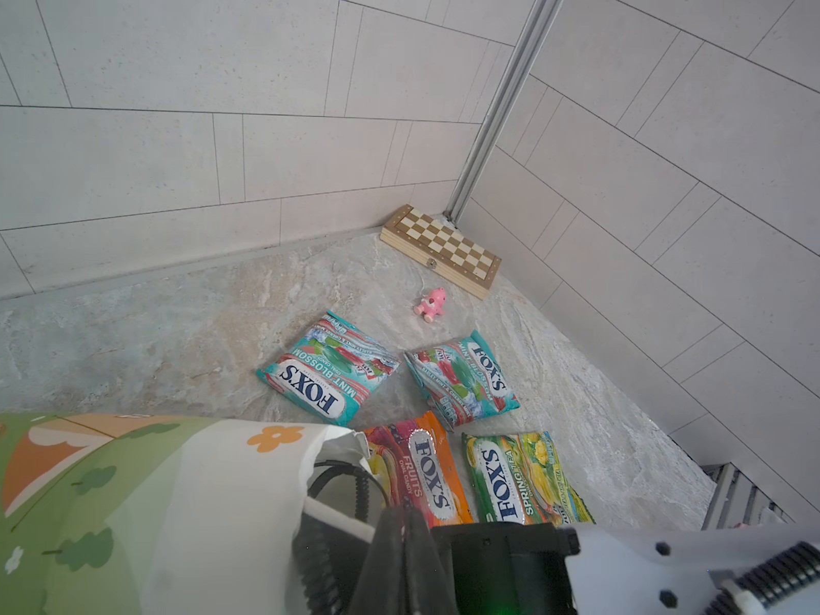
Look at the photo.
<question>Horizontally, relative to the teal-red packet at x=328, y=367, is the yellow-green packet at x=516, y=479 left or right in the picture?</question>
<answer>Right</answer>
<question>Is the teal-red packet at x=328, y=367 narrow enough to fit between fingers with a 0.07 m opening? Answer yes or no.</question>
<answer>No</answer>
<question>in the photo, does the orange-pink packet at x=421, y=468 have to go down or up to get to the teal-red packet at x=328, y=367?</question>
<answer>Up</answer>
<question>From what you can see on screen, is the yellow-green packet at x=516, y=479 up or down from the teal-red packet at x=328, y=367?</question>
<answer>Down</answer>
